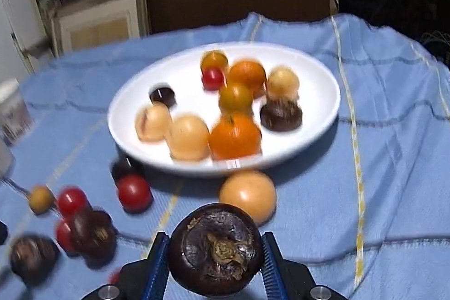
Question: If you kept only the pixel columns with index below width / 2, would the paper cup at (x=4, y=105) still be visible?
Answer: yes

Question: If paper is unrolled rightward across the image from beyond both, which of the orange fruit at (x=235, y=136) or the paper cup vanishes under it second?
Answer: the orange fruit

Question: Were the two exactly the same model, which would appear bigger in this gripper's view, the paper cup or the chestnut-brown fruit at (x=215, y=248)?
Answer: the chestnut-brown fruit

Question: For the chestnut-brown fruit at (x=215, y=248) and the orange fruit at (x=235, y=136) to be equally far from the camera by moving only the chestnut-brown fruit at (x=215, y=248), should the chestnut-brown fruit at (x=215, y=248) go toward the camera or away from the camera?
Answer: away from the camera

